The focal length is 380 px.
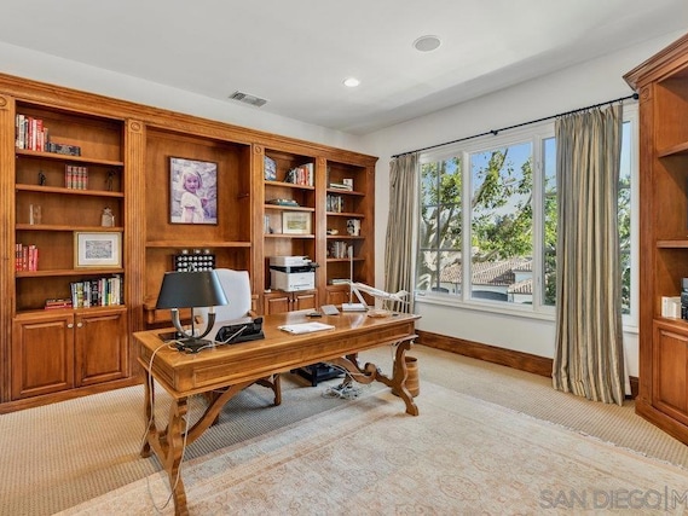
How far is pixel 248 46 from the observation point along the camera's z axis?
3070 mm

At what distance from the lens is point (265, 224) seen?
4.48 m

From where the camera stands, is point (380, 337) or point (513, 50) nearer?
point (380, 337)

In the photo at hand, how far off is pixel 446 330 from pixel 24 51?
15.8 feet

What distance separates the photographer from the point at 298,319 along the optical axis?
107 inches

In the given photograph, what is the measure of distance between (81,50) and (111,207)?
1.30 metres

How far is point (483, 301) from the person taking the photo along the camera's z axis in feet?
13.9

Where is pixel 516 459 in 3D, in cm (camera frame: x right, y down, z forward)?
(99, 115, 220)

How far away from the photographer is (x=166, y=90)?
12.5 feet

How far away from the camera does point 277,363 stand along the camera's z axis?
209 cm

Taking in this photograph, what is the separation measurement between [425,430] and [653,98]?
2741 millimetres

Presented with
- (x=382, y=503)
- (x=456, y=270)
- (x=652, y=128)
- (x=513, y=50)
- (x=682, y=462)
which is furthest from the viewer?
(x=456, y=270)

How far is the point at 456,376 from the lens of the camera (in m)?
3.63

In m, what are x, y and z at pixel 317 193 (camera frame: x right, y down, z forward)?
(-0.33, -0.80, 4.75)

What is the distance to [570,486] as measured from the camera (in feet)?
6.43

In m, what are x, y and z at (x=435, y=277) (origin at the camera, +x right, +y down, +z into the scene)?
(1.14, 0.24, 4.74)

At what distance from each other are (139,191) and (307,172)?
1952 millimetres

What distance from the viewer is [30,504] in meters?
1.80

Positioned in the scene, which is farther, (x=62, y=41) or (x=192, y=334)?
(x=62, y=41)

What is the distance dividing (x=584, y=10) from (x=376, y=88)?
1.84m

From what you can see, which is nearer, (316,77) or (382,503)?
(382,503)

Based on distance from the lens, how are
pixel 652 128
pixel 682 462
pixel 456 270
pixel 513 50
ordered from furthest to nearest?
pixel 456 270, pixel 513 50, pixel 652 128, pixel 682 462

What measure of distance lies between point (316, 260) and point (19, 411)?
3064 mm
